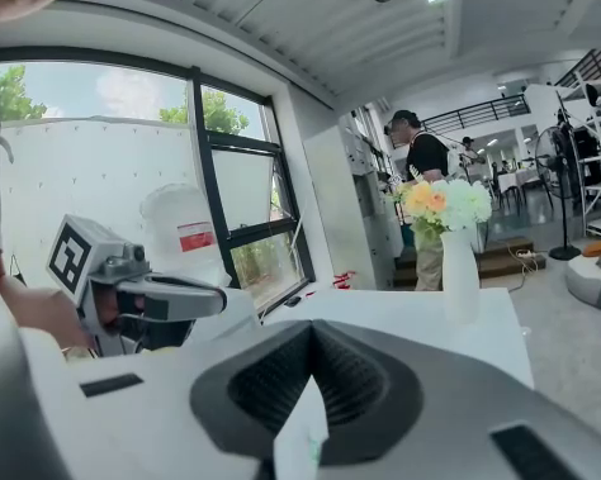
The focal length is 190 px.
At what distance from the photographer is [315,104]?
7.217 feet

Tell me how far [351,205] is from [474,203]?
1396mm

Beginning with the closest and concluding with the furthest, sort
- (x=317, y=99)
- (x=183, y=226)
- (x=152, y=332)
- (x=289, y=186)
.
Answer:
(x=152, y=332) → (x=183, y=226) → (x=289, y=186) → (x=317, y=99)

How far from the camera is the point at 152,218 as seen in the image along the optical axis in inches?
25.51

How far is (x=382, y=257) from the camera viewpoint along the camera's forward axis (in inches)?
75.69

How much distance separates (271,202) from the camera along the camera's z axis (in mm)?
1958

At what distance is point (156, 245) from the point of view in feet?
2.135

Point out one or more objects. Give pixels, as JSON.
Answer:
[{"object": "pack", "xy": [302, 450]}]

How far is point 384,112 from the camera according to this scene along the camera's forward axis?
5.779 m

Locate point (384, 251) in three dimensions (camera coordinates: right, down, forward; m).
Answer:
(0.934, 0.136, 2.013)

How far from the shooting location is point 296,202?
204.2 centimetres

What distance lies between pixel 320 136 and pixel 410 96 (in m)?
6.206

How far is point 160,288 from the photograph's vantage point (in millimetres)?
158

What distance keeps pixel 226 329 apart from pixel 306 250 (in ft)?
4.696

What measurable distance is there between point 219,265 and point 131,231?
69.5cm

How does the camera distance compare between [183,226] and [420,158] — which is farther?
[420,158]

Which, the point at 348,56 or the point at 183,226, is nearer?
the point at 183,226

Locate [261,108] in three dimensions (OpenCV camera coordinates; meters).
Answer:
(-0.472, -1.546, 1.942)
